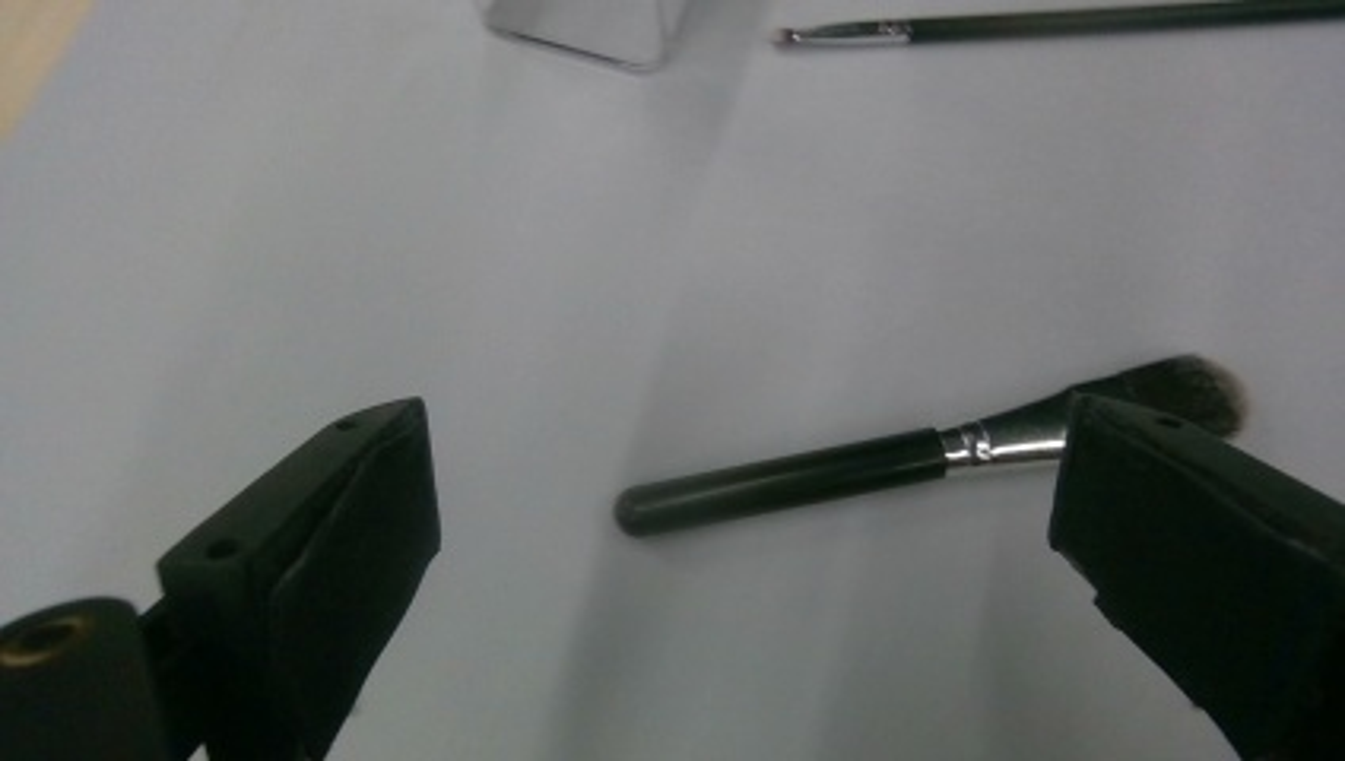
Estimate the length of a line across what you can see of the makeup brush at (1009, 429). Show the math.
True span ~ 14.2 cm
Endpoints: (619, 496), (1238, 390)
Apparent span = sqrt((1238 - 619)**2 + (496 - 390)**2) = 628 px
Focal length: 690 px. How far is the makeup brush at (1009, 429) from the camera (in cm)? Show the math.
Distance from the camera = focal length * true span / apparent span = 690 * 14.2 / 628 = 15.6 cm
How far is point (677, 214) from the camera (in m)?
0.177
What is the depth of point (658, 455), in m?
0.163
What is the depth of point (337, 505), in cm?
7.0
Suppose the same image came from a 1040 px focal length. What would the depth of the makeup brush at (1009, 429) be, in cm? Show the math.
Distance from the camera = focal length * true span / apparent span = 1040 * 14.2 / 628 = 23.5 cm
